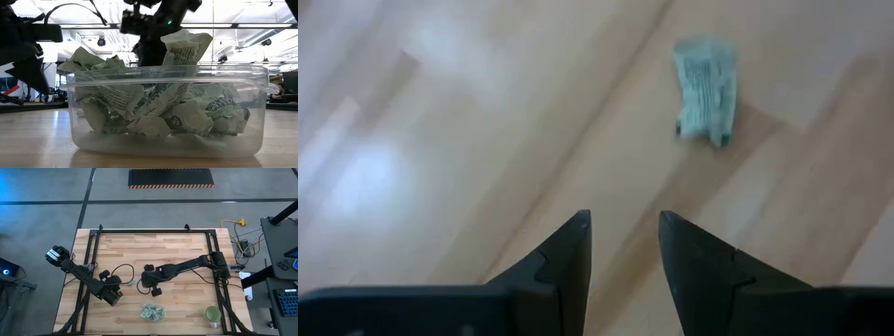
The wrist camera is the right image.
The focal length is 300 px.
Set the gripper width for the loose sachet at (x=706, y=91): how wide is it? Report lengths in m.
0.028

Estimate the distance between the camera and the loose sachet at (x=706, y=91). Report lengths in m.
0.158

